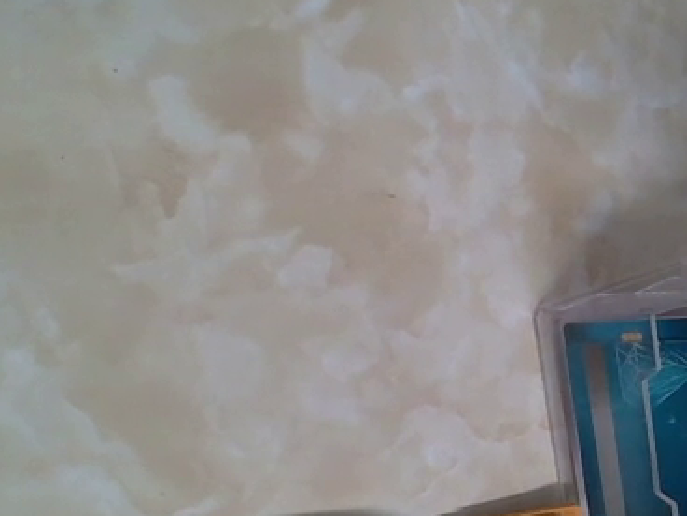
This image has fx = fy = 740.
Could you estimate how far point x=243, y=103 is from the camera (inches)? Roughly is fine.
approx. 9 in
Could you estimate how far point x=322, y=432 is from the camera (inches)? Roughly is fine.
approx. 10 in
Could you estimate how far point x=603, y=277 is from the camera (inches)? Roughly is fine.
approx. 12 in
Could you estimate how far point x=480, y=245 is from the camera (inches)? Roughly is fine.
approx. 11 in
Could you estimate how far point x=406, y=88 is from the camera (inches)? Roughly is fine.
approx. 10 in
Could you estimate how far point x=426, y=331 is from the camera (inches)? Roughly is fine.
approx. 11 in
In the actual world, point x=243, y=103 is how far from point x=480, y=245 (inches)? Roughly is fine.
approx. 4 in
